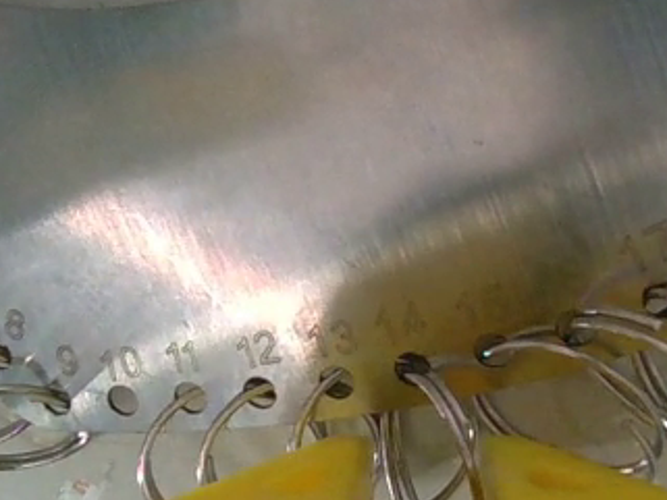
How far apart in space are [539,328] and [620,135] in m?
0.023

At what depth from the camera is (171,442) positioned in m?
0.117

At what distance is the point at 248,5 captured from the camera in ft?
0.302

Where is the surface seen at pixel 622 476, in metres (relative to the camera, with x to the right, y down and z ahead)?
(0.028, 0.022, 0.078)

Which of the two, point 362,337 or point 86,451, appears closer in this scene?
point 362,337

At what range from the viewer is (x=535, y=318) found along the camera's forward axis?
0.093 metres

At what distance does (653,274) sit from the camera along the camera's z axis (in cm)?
8.7

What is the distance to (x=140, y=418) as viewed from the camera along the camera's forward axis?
0.380 ft

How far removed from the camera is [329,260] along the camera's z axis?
0.100 m

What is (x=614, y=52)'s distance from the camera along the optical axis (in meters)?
0.081

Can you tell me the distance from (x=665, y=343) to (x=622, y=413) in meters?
0.014

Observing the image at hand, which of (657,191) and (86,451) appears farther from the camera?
(86,451)

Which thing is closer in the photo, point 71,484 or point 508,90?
point 508,90

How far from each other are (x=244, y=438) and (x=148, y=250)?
0.028 m

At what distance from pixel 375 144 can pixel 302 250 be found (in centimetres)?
1.6

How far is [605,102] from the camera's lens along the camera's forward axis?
83 millimetres

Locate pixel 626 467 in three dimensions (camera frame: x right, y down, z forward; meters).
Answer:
(0.035, 0.026, 0.096)

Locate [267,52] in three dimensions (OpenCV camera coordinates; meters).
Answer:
(-0.008, -0.023, 0.093)

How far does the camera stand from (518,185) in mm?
89
